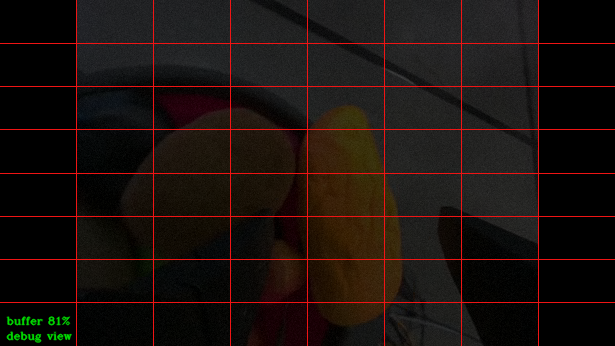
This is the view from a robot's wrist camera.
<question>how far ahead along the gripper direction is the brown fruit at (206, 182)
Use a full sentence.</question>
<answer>The approach depth from the fingertips to the brown fruit at (206, 182) is about 0.8 cm.</answer>
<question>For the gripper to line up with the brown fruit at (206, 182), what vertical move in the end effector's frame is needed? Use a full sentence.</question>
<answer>The vertical component of the brown fruit at (206, 182)'s offset from the gripper axis, in the wrist image, is 1.2 cm up.</answer>
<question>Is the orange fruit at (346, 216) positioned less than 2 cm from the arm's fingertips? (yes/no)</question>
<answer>No</answer>
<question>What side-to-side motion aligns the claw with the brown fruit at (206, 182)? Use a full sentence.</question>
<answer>Centering the tool tip on the brown fruit at (206, 182) calls for a sideways translation of 5.7 cm to the left.</answer>
